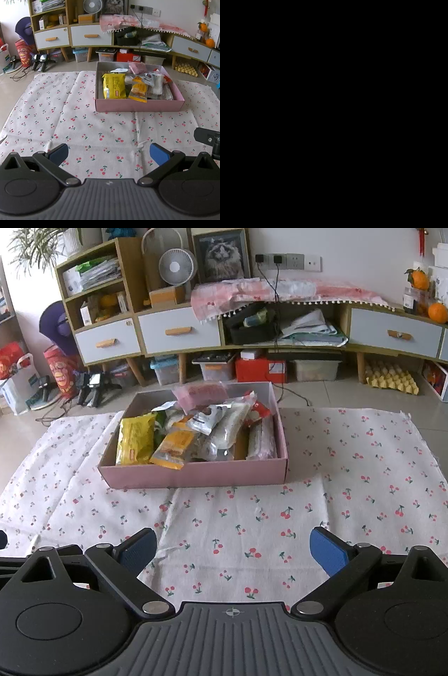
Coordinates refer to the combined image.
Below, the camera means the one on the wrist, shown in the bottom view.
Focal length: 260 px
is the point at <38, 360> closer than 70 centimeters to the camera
nope
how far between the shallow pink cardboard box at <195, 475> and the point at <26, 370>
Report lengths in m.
1.737 meters
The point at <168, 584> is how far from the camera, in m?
0.247 meters
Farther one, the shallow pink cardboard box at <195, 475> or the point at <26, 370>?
the point at <26, 370>
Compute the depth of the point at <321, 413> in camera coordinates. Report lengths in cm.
43.2 centimeters
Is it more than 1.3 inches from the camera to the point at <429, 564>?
yep
